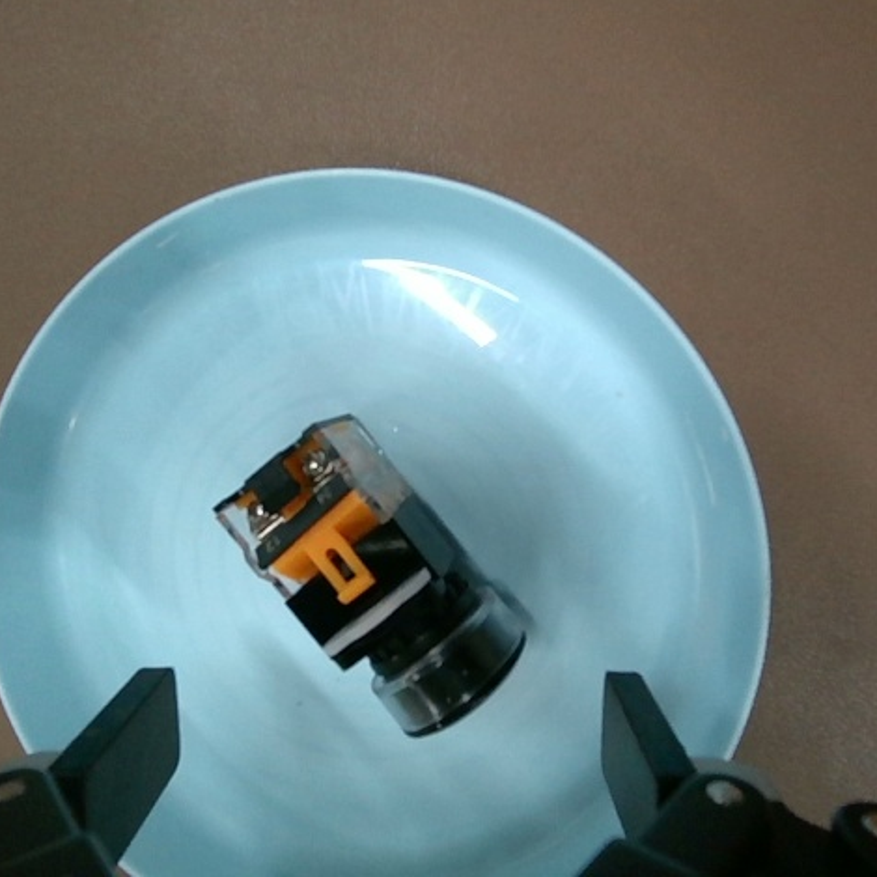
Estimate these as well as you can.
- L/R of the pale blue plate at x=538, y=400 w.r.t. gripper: right
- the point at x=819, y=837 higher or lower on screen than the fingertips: lower
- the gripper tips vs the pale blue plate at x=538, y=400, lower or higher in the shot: lower
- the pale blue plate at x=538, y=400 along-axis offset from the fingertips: 1.3 cm
